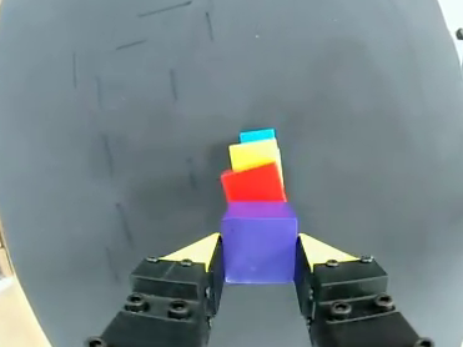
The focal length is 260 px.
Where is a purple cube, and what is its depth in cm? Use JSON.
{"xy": [258, 231], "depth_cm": 9.3}
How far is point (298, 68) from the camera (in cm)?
26.2
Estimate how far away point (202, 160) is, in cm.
24.7
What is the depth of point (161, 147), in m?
0.24
